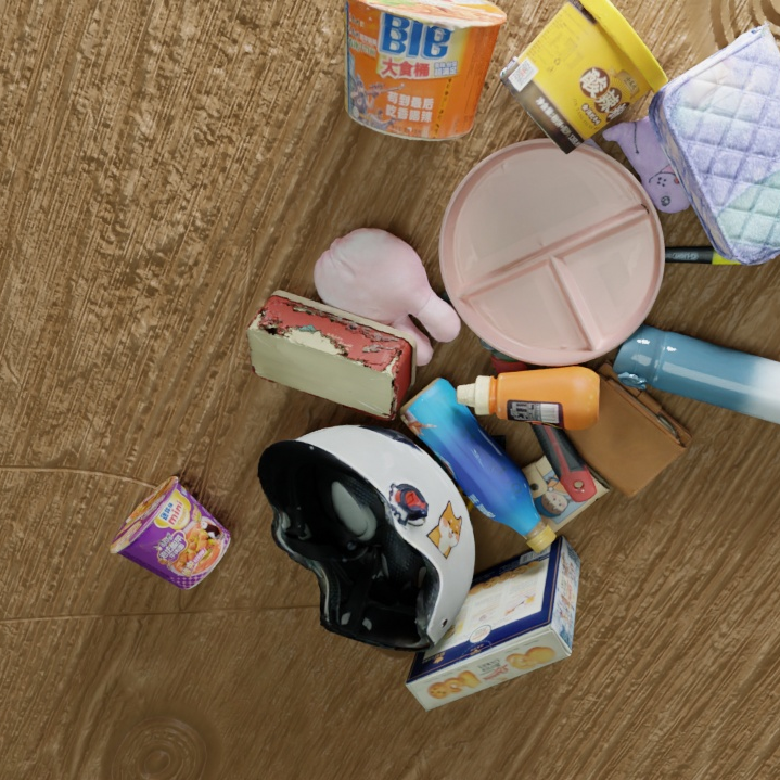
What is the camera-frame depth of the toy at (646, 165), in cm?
97.0
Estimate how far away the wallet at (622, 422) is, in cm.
108.9
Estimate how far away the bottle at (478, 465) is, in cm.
108.7
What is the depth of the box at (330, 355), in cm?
104.5
